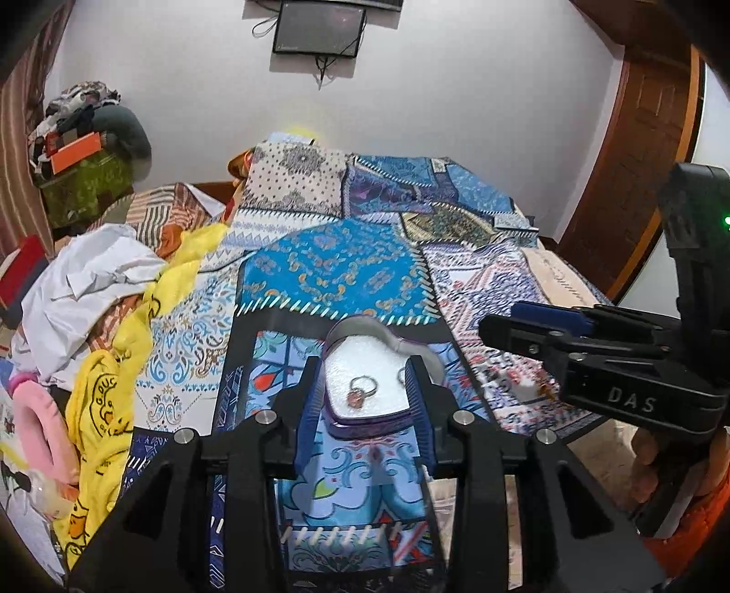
Prompt: Camera-to-point at (192, 141) range? No need to be exact.
Response: 112 cm

Prompt: The point at (229, 304) is how far from the camera? No need to be exact.
Response: 26 cm

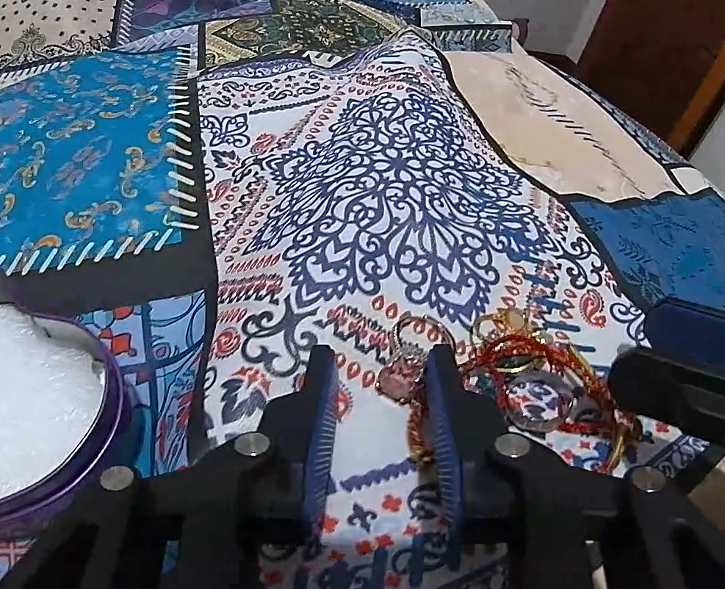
Prompt: Camera-to-point at (374, 236) range? No need to be exact.
Response: 16 cm

Prompt: The point at (438, 245) is how far from the camera? No need to be exact.
Response: 16 cm

